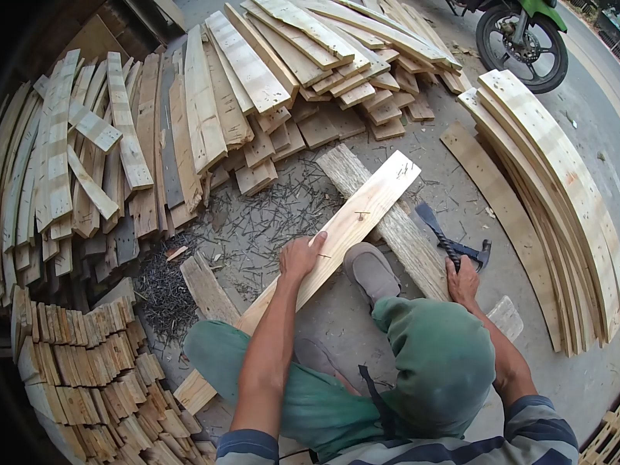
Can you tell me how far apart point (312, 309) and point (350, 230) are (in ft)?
0.848

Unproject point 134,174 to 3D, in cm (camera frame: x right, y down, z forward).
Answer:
(-59.8, -19.1, 62.1)

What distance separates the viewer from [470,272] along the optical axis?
1.538 feet

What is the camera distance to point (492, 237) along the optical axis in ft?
2.038

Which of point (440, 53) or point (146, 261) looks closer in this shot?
point (440, 53)

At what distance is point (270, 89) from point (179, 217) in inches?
19.41

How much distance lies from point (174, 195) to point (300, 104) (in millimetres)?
515

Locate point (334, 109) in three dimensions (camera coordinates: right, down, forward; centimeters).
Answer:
(7.3, -41.2, 72.0)

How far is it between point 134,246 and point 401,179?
886mm

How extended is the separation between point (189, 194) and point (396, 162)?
626mm

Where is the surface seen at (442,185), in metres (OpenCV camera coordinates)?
(0.422, -0.152, 0.671)

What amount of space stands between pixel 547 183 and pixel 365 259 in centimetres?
57.6

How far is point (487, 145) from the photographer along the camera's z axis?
0.615 meters

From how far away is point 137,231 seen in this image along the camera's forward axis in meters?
0.630

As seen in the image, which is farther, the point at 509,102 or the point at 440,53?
the point at 440,53

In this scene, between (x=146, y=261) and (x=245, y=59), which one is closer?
(x=245, y=59)

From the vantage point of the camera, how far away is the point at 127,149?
0.638 m

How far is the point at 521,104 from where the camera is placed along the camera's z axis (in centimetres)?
40.6

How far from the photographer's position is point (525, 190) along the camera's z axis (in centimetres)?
50.2

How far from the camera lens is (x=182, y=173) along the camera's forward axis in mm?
715

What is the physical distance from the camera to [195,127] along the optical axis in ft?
2.107

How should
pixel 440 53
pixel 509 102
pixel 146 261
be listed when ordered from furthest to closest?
pixel 146 261 > pixel 440 53 > pixel 509 102

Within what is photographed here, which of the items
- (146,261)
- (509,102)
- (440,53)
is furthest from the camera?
(146,261)
